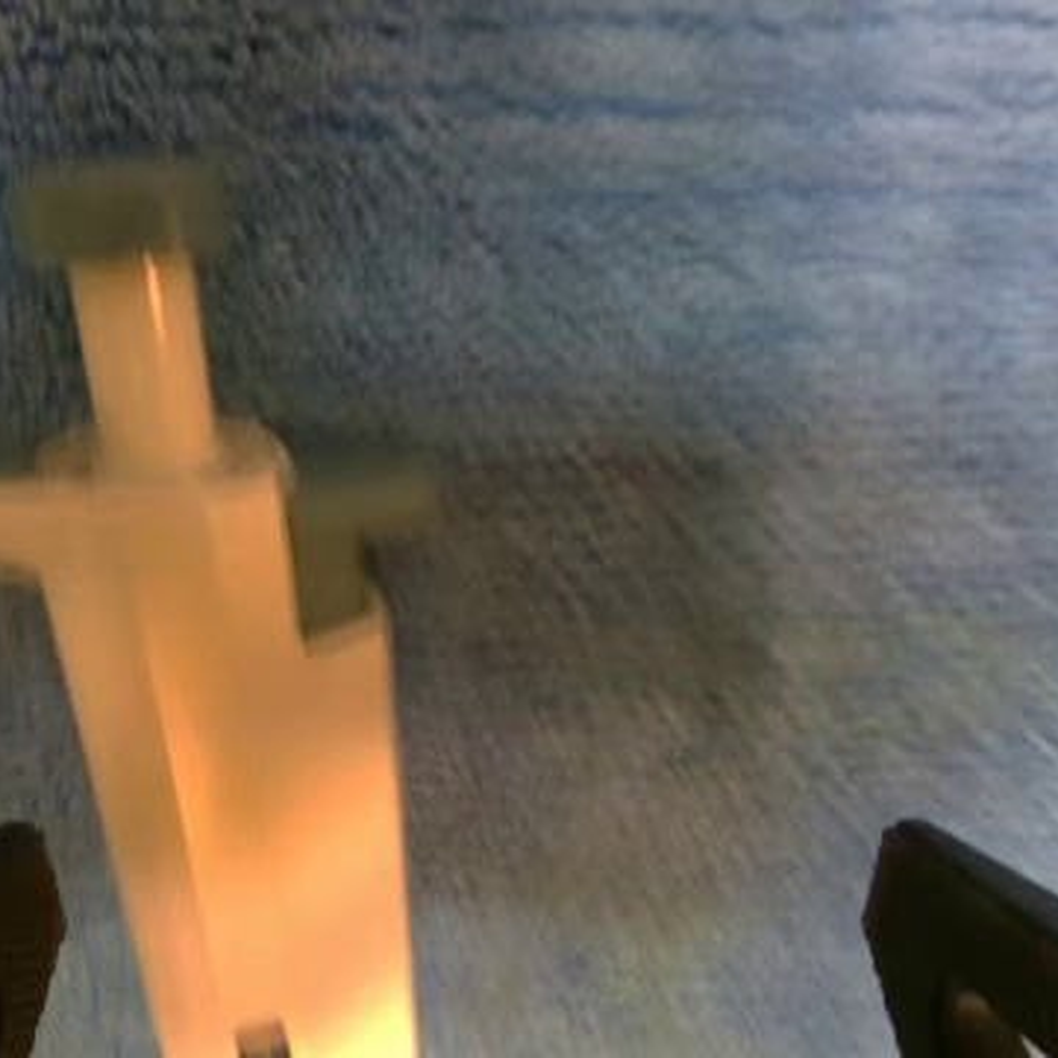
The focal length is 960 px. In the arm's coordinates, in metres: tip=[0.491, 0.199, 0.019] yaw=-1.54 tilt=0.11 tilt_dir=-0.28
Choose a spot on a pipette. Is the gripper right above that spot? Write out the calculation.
Pipette: at (224, 736)
Where the gripper would land: (448, 737)
Error right in the picture ≈ -0.022 m
Error up in the picture ≈ 0.016 m
Picture right, in the arm's axes = (cos(yaw), sin(yaw)) = (cos(-1.54), sin(-1.54)) = (0.031, -1.000)
Picture up, in the arm's axes = (-sin(yaw), cos(yaw)) = (1.000, 0.031)
Move = error right × picture right + error up × picture up = -0.022 × (0.031, -1.000) + 0.016 × (1.000, 0.031) = (0.015, 0.022) m
Goal = tip + move = (0.491, 0.199) + (0.015, 0.022) = (0.506, 0.221) m
Distance to move = √(0.015² + 0.022²) = 0.027 m
Lined up (within 0.02 m)? 0.027 ≥ 0.02, so no
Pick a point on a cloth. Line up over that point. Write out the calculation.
Cloth: at (1047, 357)
Where the gripper would land: (448, 737)
Error right in the picture ≈ 0.064 m
Error up in the picture ≈ 0.049 m
Picture right, in the arm's axes = (cos(yaw), sin(yaw)) = (cos(-1.54), sin(-1.54)) = (0.031, -1.000)
Picture up, in the arm's axes = (-sin(yaw), cos(yaw)) = (1.000, 0.031)
Move = error right × picture right + error up × picture up = 0.064 × (0.031, -1.000) + 0.049 × (1.000, 0.031) = (0.051, -0.062) m
Goal = tip + move = (0.491, 0.199) + (0.051, -0.062) = (0.542, 0.137) m
Distance to move = √(0.051² + (-0.062)²) = 0.080 m
Lined up already (within 0.02 m)? 0.080 ≥ 0.02, so no
